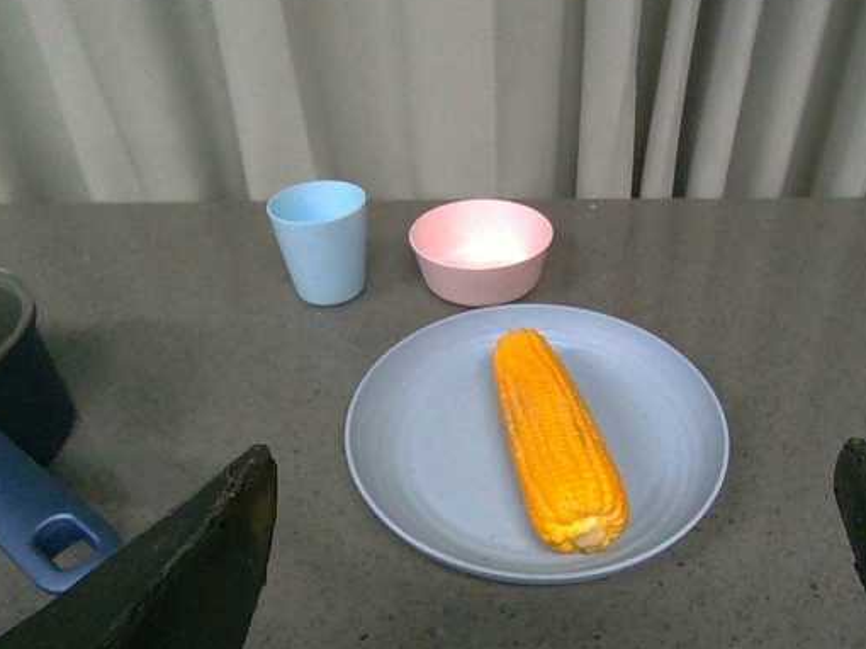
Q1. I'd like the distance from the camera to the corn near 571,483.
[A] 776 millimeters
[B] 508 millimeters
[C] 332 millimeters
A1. [C]

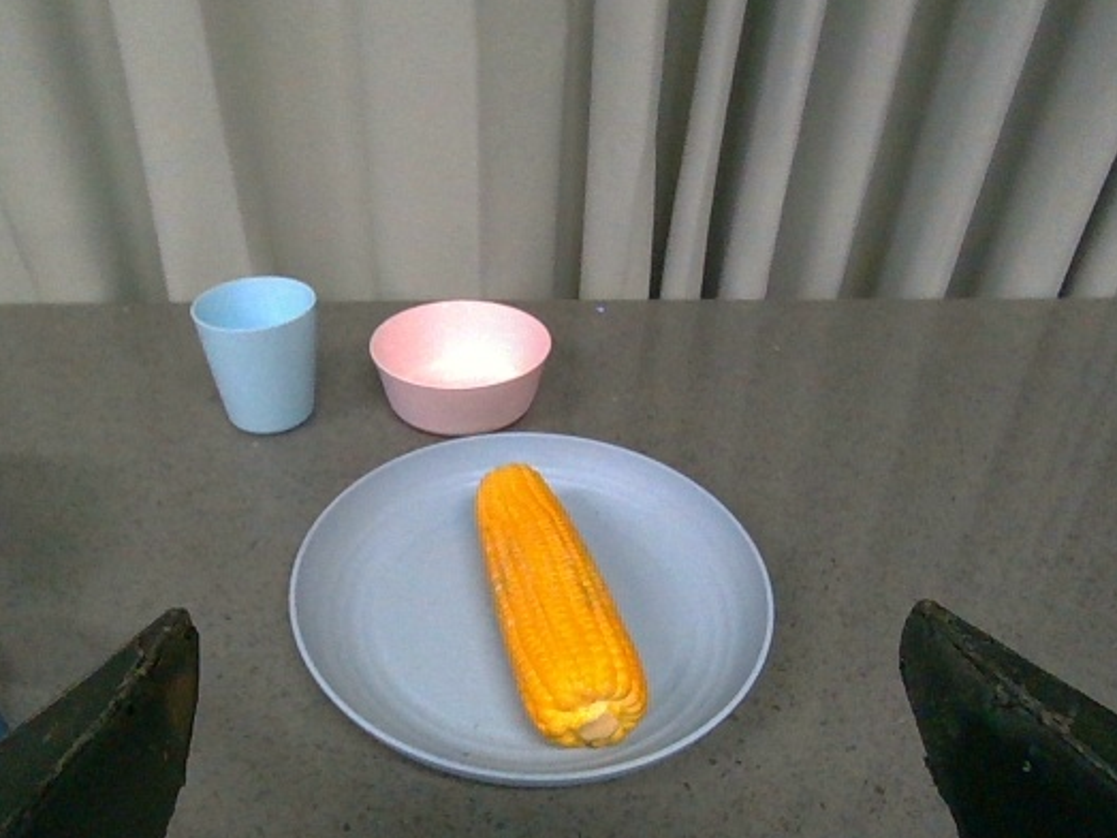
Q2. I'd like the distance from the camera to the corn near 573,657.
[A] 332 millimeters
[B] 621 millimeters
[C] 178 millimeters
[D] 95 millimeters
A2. [A]

